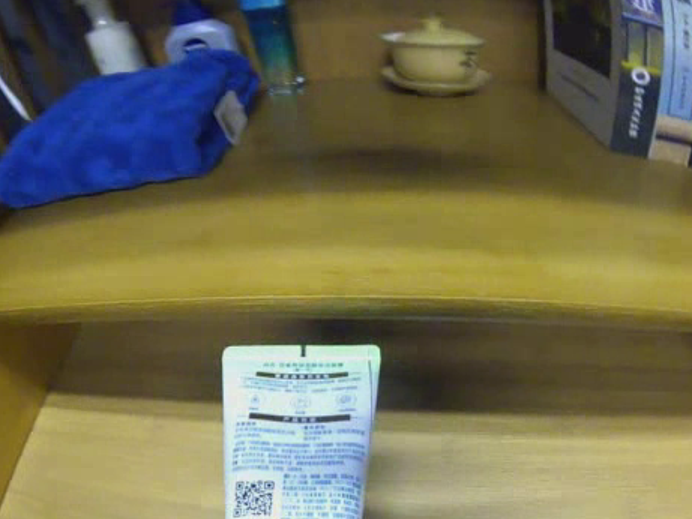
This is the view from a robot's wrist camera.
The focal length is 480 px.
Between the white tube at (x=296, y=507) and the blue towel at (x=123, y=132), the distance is 10.8 inches.
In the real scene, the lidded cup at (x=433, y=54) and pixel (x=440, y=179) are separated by 7.6 inches, point to point.
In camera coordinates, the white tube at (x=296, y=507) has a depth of 4.1 inches.
